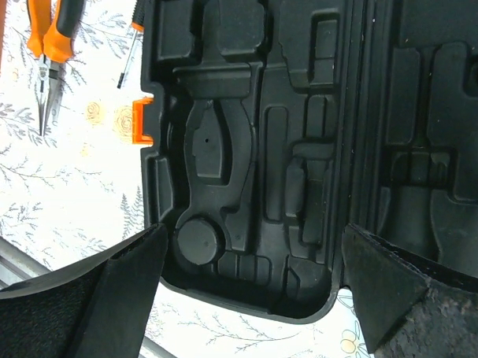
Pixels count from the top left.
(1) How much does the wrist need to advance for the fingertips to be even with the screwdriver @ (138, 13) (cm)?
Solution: 18.3 cm.
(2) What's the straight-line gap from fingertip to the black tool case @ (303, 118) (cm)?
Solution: 9.4 cm.
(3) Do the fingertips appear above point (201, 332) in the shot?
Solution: Yes.
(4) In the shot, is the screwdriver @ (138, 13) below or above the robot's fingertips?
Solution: Above.
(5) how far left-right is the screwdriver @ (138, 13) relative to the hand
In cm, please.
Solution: Left 9.2 cm.
